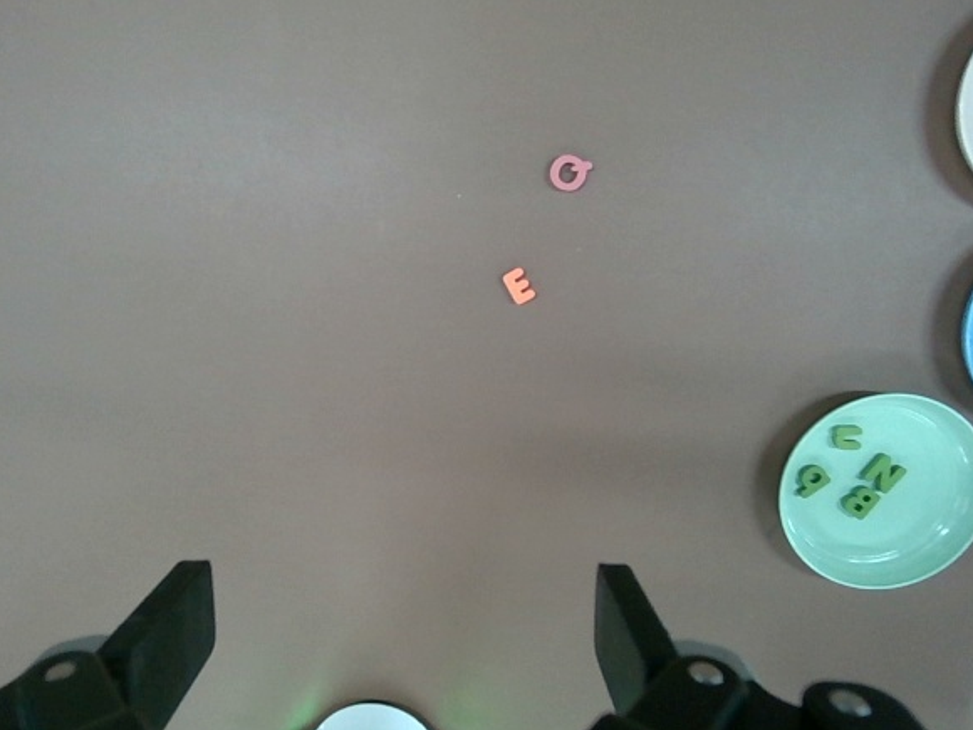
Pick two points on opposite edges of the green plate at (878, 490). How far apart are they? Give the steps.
Actual span ≈ 19.6 cm
Edge pixels: (877, 395), (877, 588)
Span in pixels = 588 - 395 = 193 px
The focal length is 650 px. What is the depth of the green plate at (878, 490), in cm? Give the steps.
Depth = focal length × actual span / span in pixels = 650 × 19.6 / 193 = 66.0 cm
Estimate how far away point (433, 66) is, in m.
0.602
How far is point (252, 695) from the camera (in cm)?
71.7
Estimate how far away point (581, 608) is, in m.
0.682
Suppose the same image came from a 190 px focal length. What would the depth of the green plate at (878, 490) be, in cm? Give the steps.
Depth = focal length × actual span / span in pixels = 190 × 19.6 / 193 = 19.3 cm
